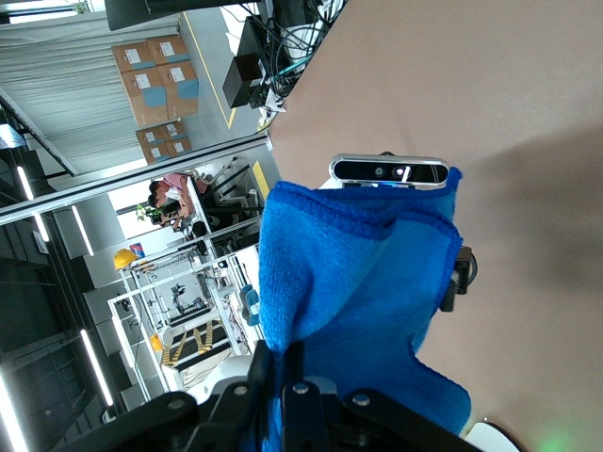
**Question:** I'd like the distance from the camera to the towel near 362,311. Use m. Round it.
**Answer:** 0.16 meters

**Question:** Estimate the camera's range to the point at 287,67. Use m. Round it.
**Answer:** 1.05 meters

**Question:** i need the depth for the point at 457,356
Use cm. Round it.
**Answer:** 81 centimeters

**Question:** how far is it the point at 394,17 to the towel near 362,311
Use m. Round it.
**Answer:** 0.65 meters

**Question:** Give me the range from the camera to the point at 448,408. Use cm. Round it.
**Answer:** 17 centimeters

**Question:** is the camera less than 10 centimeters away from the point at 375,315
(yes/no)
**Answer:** no

